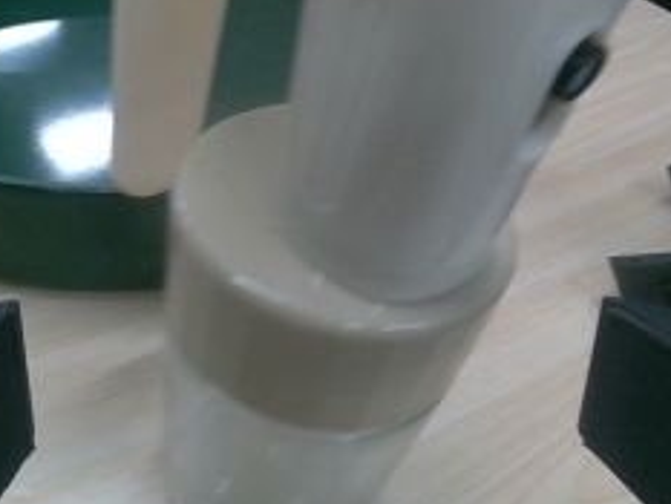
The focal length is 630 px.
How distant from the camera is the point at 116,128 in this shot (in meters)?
0.150

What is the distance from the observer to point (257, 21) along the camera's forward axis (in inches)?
14.84

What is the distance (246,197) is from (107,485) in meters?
0.108

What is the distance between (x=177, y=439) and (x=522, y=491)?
112 millimetres

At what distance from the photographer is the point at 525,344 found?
242 mm

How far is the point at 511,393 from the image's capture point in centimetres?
22.2

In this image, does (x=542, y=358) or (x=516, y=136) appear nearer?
(x=516, y=136)

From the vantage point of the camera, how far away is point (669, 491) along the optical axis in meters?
0.084

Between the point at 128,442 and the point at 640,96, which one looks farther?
the point at 640,96

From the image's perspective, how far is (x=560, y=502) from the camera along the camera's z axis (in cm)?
19.6

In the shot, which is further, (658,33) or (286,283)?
(658,33)

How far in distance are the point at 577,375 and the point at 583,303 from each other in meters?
0.039

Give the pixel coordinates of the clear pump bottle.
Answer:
(312, 358)

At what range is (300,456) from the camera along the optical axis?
0.116 m

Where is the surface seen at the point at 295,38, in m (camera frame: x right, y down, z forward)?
(-0.025, -0.124, 0.370)

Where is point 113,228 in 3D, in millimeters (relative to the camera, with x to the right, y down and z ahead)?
(-70, -7, 189)

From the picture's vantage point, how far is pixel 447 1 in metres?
0.071

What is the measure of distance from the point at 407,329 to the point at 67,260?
0.141 metres
